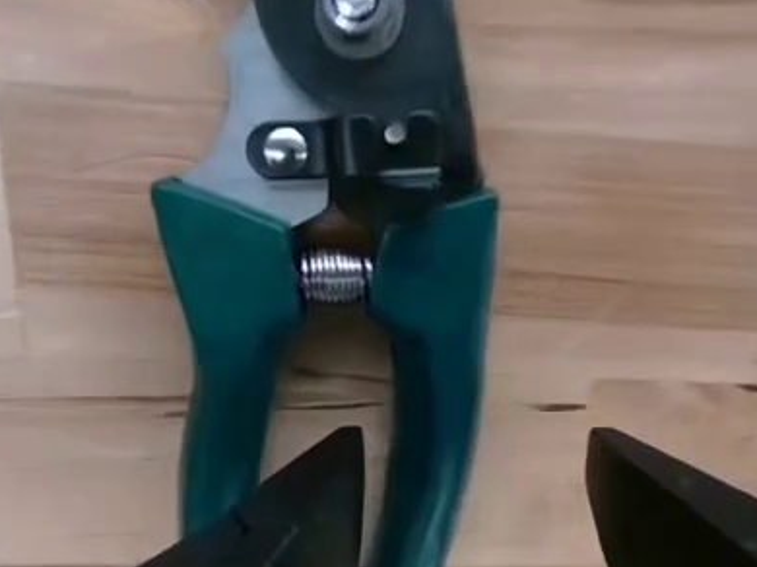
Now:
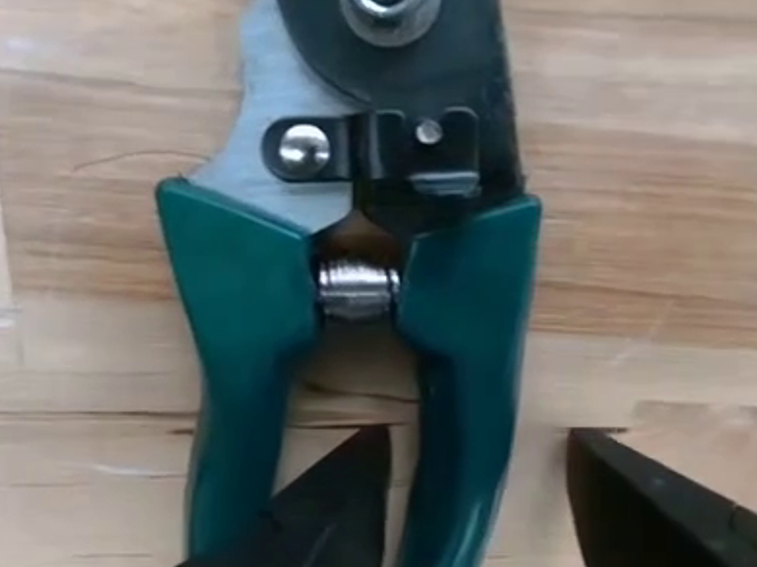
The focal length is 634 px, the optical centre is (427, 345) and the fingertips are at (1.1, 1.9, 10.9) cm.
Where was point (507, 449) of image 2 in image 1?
[476, 426]
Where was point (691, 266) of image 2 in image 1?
[638, 254]
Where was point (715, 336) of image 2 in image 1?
[661, 318]
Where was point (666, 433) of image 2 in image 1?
[622, 409]
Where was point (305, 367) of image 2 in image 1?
[291, 351]
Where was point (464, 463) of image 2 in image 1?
[436, 441]
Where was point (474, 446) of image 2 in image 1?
[445, 424]
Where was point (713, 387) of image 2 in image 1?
[662, 365]
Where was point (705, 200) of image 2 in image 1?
[647, 194]
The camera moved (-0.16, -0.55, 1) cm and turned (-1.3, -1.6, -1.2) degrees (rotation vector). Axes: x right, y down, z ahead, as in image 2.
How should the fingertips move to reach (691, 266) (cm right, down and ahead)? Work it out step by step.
Match in image 1: (638, 254)
Lens distortion: small
With the camera's turn undone = (638, 254) rotated by (1.3, 1.6, 1.2) degrees = (661, 243)
Parallax in x = 661 - 691 = -30 px
Pixels from centre = 661 - 427 = 234 px
Depth = (focal length × move right - pixels from centre × move ahead) / parallax = (634 × (-0.16) - 234 × 1) / (-30) = (-101.44 - 234) / (-30) = -335.44 / (-30) = 11.2 cm
Right of the camera = (x - centre x) × depth / focal length = (691 - 427) × 11.2 / 634 = 4.7 cm
Down from the camera = (y - centre y) × depth / focal length = (266 - 345) × 11.2 / 634 = -1.4 cm
From the fingertips = (right, down, depth) - fingertips = (4.7, -1.4, 11.2) - (1.1, 1.9, 10.9) = (3.6, -3.3, 0.3) cm
Between the fingers? no
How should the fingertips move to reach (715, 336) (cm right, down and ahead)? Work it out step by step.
Match in image 1: (661, 318)
Lens distortion: small
With the camera's turn undone = (661, 318) rotated by (1.3, 1.6, 1.2) degrees = (682, 308)
Parallax in x = 682 - 715 = -33 px
Pixels from centre = 682 - 427 = 255 px
Depth = (focal length × move right - pixels from centre × move ahead) / parallax = (634 × (-0.16) - 255 × 1) / (-33) = (-101.44 - 255) / (-33) = -356.44 / (-33) = 10.8 cm
Right of the camera = (x - centre x) × depth / focal length = (715 - 427) × 10.8 / 634 = 4.9 cm
Down from the camera = (y - centre y) × depth / focal length = (336 - 345) × 10.8 / 634 = -0.2 cm
From the fingertips = (right, down, depth) - fingertips = (4.9, -0.2, 10.8) - (1.1, 1.9, 10.9) = (3.8, -2.1, -0.1) cm
Between the fingers? no
